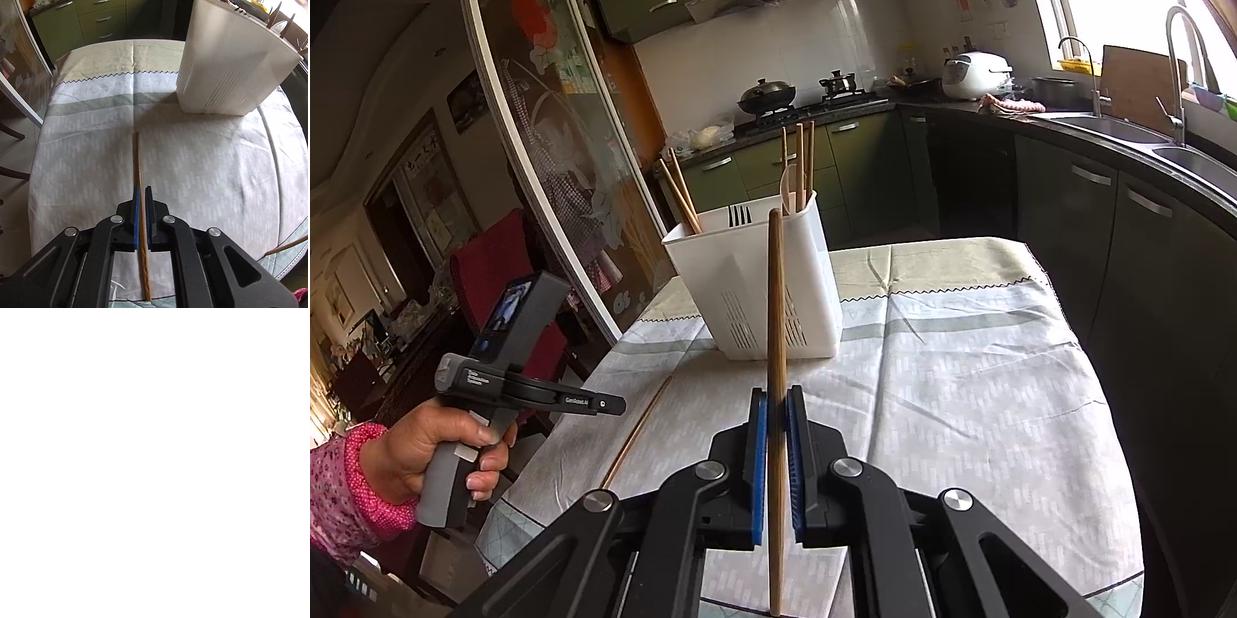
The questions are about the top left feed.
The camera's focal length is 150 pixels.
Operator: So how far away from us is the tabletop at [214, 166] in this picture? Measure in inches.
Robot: 7
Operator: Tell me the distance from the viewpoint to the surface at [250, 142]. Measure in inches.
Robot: 8
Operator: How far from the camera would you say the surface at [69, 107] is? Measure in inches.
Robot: 8
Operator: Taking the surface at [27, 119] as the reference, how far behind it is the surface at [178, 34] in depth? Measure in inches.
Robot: 6
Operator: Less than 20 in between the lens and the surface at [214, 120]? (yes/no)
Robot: yes
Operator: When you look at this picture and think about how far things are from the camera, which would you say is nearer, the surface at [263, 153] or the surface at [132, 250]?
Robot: surface at [132, 250]
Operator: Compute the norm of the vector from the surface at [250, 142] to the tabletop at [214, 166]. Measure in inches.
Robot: 4
